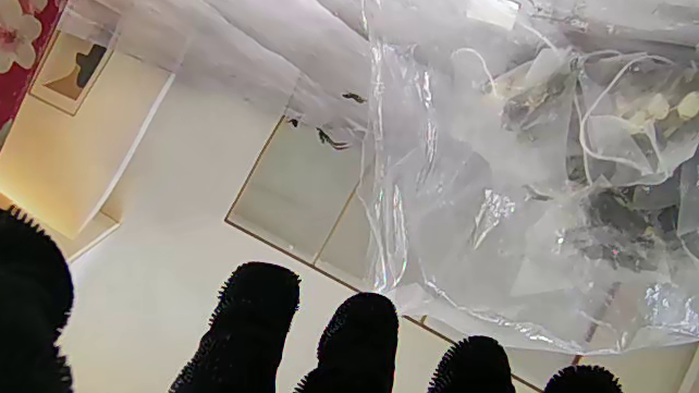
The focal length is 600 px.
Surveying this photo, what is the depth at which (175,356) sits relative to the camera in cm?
56.6

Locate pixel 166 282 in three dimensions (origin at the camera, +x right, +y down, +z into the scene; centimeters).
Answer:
(-19.2, 9.0, 60.2)

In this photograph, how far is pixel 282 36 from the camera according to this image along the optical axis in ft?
1.298

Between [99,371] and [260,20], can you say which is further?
[99,371]

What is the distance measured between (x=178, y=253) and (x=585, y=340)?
467 millimetres

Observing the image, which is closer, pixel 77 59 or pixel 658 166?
pixel 658 166

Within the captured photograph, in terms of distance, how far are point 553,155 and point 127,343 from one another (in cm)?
49.8

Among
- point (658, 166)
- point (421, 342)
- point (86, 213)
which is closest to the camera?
point (658, 166)

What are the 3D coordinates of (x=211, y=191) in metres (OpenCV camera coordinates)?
(-0.147, -0.005, 0.624)

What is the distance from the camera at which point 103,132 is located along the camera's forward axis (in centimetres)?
70.7

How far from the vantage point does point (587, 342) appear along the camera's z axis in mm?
231

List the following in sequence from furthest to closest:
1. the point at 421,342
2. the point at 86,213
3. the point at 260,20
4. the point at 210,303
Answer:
the point at 86,213 → the point at 210,303 → the point at 421,342 → the point at 260,20

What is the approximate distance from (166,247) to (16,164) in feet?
0.911

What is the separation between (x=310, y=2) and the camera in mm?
332

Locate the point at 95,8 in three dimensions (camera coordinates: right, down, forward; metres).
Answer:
(-0.242, -0.177, 0.567)

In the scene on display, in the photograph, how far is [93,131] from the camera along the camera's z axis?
713 mm

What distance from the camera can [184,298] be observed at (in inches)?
23.15

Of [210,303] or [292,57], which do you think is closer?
[292,57]

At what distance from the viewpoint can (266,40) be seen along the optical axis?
0.420m

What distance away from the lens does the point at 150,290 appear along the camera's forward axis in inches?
23.81

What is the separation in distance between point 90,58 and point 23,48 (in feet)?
1.079

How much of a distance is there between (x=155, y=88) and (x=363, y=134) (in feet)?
0.954

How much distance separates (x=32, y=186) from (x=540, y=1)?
669 millimetres
